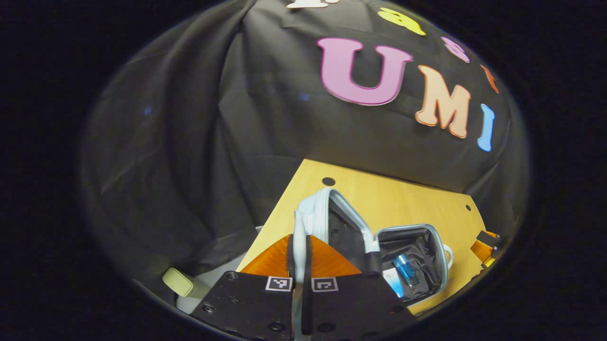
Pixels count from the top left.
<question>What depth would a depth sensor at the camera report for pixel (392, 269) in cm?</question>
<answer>26.0cm</answer>
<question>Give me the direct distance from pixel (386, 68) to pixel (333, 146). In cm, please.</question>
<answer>41.3cm</answer>
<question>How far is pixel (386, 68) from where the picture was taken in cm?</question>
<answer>31.8cm</answer>
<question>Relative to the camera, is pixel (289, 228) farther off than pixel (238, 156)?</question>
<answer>nope</answer>
